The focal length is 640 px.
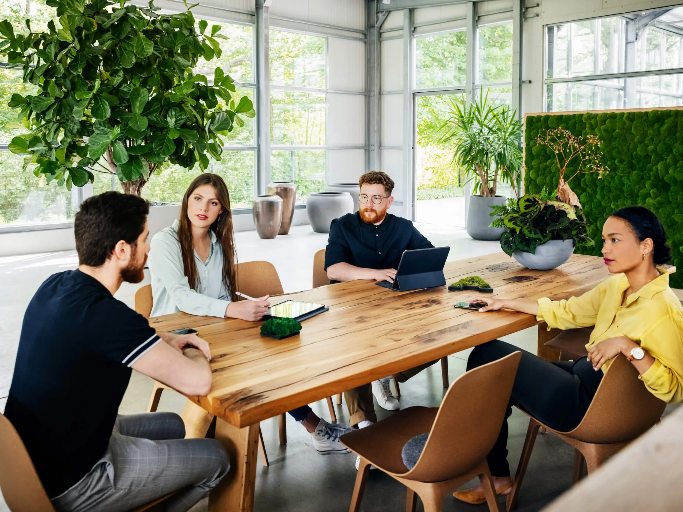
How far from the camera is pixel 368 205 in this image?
11.1 ft

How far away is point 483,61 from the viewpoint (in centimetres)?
1041

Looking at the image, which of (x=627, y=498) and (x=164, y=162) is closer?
(x=627, y=498)

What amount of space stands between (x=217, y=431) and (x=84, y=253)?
673 mm

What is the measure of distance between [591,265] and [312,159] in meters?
8.69

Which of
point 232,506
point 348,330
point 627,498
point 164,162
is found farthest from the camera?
point 164,162

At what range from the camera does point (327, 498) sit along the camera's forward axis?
2512mm

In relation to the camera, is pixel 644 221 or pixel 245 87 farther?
pixel 245 87

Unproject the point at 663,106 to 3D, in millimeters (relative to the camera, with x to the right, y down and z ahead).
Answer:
(3169, -1469, 6271)

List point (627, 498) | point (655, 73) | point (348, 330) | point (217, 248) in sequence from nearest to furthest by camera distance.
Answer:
point (627, 498) < point (348, 330) < point (217, 248) < point (655, 73)

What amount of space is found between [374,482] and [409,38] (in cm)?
1015

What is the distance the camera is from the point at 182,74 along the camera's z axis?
3.77 meters

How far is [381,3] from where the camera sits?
38.9 ft

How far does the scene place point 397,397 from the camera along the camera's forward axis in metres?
3.58

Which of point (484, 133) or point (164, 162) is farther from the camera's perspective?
point (484, 133)

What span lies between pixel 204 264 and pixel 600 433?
175cm

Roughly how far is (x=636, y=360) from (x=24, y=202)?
28.0 feet

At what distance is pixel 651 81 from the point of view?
805 cm

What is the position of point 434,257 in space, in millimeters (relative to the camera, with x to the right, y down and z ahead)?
(439, 8, 3012)

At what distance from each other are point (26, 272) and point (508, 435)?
19.8ft

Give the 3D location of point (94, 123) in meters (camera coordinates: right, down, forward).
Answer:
(-1.41, -0.76, 3.63)

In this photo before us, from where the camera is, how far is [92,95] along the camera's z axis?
3.50m

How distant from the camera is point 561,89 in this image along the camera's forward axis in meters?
9.20
